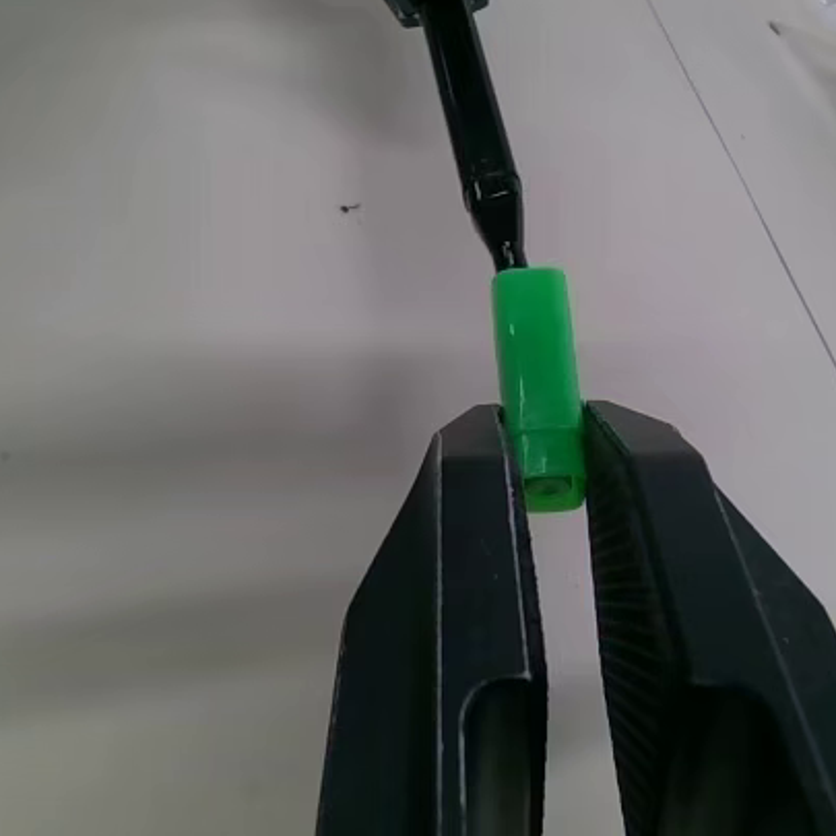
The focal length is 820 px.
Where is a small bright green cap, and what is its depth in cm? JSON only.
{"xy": [533, 351], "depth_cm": 10.3}
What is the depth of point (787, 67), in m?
0.412
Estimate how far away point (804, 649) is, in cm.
6.2
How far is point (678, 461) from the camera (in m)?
0.076
